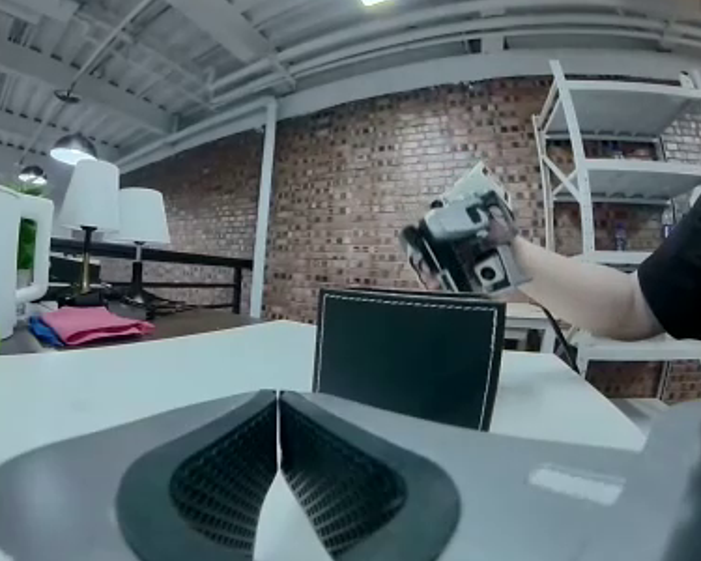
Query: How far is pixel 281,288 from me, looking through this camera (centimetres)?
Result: The depth is 238.5 centimetres.
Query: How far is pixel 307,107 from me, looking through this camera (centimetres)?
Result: The depth is 234.5 centimetres.
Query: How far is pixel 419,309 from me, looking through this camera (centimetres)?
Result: The depth is 22.6 centimetres.
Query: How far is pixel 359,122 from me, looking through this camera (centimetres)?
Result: The depth is 220.4 centimetres.
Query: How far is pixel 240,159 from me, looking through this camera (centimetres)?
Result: The depth is 262.9 centimetres.
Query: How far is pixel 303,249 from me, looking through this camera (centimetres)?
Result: The depth is 232.3 centimetres.
